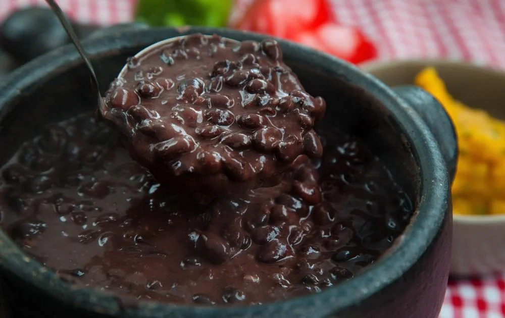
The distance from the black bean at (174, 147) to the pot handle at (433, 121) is one hundred twenty-one millimetres.
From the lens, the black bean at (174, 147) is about three hundred ten millimetres away.
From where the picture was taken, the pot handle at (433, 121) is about three hundred seventy-one millimetres away.
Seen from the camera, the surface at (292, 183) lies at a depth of three hundred fifty-seven millimetres.
